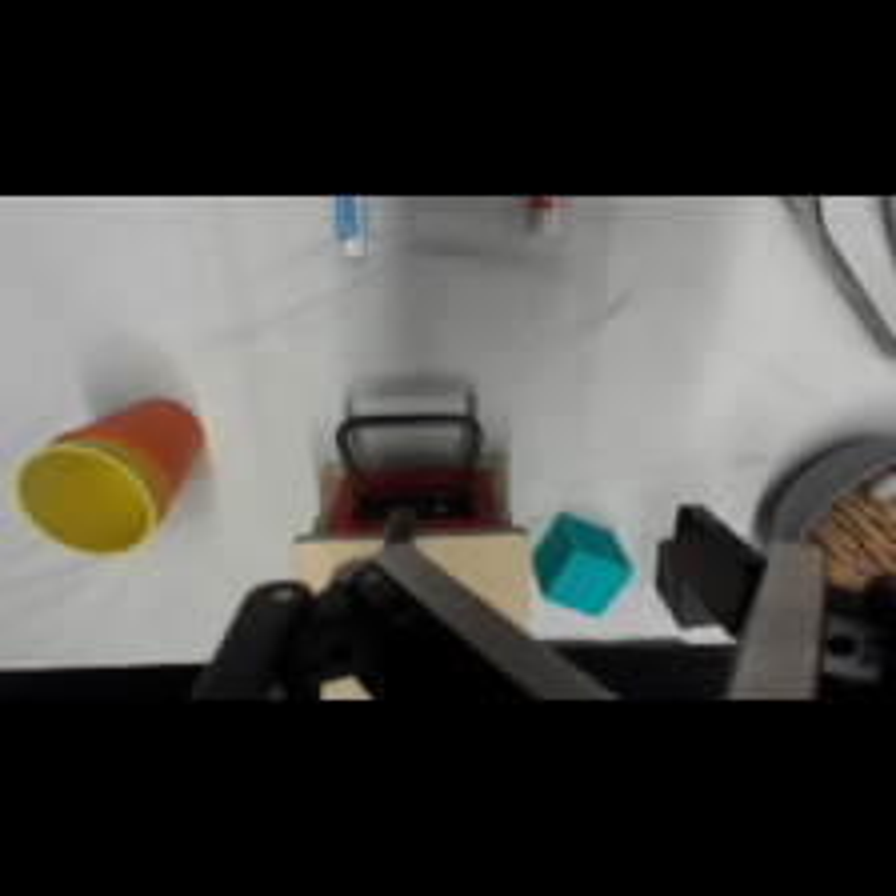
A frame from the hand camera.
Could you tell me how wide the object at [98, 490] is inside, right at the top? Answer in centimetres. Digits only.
7

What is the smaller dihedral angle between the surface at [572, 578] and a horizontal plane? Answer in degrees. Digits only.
2

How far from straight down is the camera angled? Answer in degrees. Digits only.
25

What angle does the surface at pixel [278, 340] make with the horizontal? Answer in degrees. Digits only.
0

